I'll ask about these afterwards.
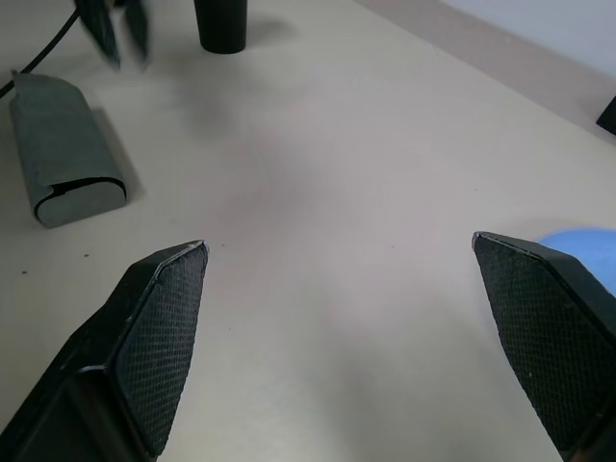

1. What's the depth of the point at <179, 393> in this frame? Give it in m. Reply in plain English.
0.077 m.
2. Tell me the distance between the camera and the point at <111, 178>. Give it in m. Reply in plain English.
Maybe 0.280 m.
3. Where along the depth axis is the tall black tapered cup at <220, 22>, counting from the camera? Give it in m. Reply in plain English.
Approximately 0.459 m.
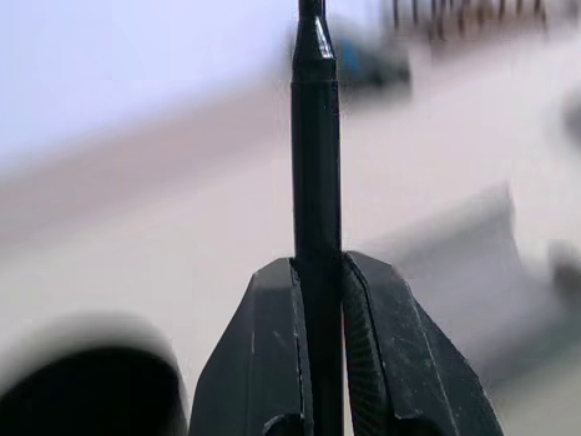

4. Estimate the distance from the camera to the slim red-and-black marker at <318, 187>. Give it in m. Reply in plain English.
Somewhere near 0.096 m.
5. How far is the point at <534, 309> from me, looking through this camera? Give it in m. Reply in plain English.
Roughly 0.301 m from the viewpoint.
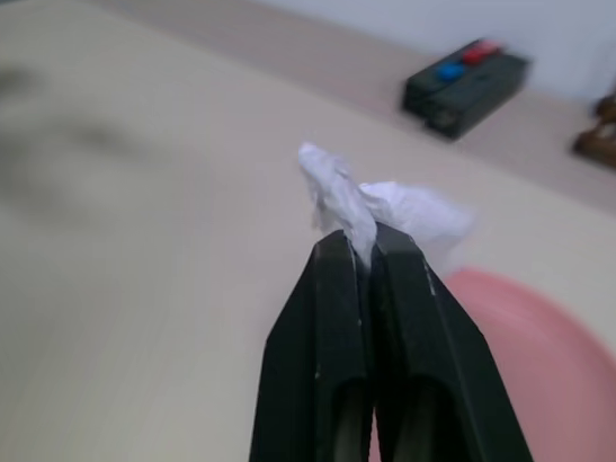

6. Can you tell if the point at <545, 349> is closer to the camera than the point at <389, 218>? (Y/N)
N.
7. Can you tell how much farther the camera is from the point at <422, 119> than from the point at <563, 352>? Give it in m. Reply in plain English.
The gap is 0.210 m.
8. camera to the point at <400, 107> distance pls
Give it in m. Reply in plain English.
Depth: 0.510 m.
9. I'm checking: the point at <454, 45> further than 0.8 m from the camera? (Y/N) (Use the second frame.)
N.
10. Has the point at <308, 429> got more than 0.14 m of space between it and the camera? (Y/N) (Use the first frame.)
Y.
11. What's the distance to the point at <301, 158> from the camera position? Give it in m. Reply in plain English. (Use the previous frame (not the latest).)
I'd estimate 0.096 m.
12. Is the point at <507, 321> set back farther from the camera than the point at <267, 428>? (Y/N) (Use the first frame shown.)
N.
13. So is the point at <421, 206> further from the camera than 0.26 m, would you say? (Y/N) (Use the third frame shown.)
N.
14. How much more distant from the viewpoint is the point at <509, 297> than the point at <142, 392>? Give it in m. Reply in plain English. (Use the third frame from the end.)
It's 0.022 m farther away.
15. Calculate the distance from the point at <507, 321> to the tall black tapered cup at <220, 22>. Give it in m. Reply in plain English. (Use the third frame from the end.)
That's roughly 0.486 m.
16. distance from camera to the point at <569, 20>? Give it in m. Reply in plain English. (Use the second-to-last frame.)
That's 0.682 m.
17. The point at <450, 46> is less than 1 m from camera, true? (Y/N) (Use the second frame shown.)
Y.
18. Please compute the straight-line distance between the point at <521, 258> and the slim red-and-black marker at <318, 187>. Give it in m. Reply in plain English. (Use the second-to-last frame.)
Just about 0.288 m.
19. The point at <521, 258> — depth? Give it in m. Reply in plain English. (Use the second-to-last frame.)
0.338 m, roughly.
